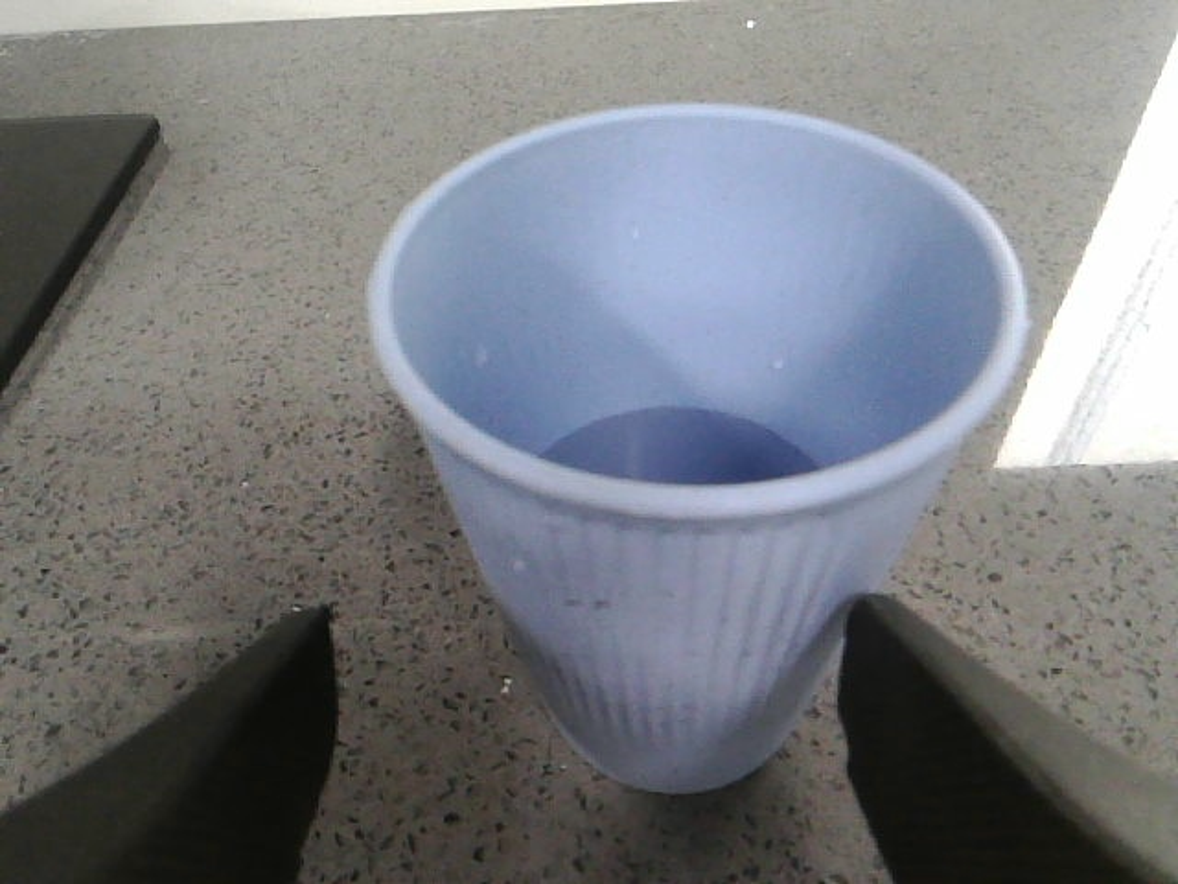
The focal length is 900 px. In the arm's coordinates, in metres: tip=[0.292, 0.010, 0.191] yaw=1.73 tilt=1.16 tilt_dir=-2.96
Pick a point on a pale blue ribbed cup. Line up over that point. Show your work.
Pale blue ribbed cup: pixel (700, 369)
Going straight down, the gripper lands at: (601, 668)
Offset right in the image ≈ 0.021 m
Offset up in the image ≈ 0.069 m
Image right, in the arm's axes = (cos(yaw), sin(yaw)) = (cos(1.73), sin(1.73)) = (-0.159, 0.987)
Image up, in the arm's axes = (-sin(yaw), cos(yaw)) = (-0.987, -0.159)
Move = offset right × image right + offset up × image up = 0.021 × (-0.159, 0.987) + 0.069 × (-0.987, -0.159) = (-0.071, 0.010) m
New position = tip + move = (0.292, 0.010) + (-0.071, 0.010) = (0.221, 0.020) m
Distance to move = √((-0.071)² + 0.010²) = 0.072 m
Lined up before moving (within 0.02 m)? 0.072 ≥ 0.02, so no
